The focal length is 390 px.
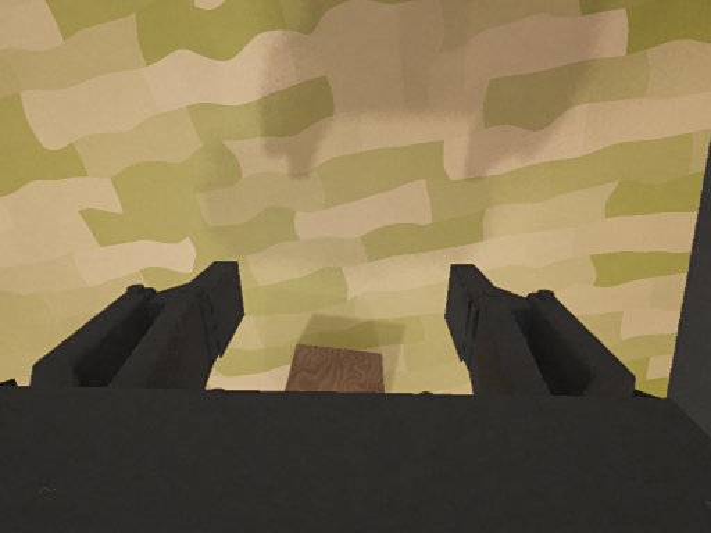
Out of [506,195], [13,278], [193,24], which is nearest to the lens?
[193,24]

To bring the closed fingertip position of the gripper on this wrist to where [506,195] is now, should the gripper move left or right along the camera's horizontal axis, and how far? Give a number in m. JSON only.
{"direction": "right", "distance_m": 0.082}

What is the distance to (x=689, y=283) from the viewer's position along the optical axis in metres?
0.62

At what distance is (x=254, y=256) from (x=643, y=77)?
8.19 inches

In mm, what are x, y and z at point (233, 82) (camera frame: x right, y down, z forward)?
(-56, -86, 179)

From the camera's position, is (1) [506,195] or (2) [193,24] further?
(1) [506,195]

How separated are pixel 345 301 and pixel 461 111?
11.9 cm

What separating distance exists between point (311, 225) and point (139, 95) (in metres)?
0.10

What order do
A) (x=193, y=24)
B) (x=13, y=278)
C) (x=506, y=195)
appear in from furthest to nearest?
(x=13, y=278) > (x=506, y=195) > (x=193, y=24)

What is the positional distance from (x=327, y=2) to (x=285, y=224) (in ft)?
0.34

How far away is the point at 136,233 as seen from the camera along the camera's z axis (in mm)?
212

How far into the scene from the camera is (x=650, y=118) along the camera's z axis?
183 mm

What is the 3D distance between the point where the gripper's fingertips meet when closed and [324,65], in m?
0.11

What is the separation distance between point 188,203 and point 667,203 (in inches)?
9.84

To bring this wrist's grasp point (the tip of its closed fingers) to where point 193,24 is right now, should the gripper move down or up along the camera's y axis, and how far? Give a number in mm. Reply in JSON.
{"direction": "up", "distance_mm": 115}

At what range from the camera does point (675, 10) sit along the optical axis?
6.48 inches

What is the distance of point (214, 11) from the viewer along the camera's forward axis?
6.61 inches

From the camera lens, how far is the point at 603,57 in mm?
173

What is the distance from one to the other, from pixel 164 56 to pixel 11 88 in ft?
0.25

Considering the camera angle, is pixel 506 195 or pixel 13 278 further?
pixel 13 278

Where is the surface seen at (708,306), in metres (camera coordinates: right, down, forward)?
(0.539, 0.060, 0.589)

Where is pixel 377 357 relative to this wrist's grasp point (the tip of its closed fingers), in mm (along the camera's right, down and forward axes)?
(17, 48, 99)

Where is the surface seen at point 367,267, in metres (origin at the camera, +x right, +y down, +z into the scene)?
(0.007, 0.000, 0.218)

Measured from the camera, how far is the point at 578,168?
0.634 ft

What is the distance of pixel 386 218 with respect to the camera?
0.676ft

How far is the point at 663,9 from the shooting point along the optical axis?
165mm
